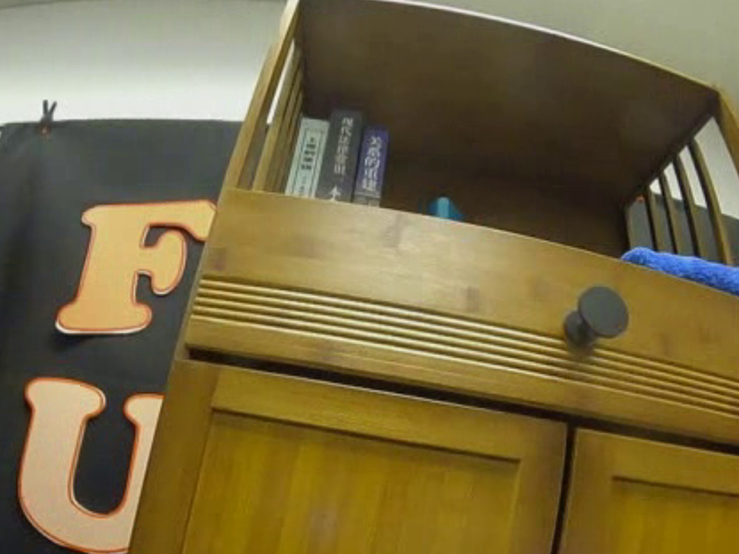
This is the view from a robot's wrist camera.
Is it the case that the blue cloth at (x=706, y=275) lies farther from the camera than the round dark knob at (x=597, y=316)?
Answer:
Yes.
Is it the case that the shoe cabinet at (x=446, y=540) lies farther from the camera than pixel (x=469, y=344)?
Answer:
No.
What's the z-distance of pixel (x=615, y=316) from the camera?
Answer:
38.4 cm.
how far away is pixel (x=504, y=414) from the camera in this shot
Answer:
37.6 cm.
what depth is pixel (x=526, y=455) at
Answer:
36.7 cm.
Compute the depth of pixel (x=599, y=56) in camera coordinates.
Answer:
72.2 cm.
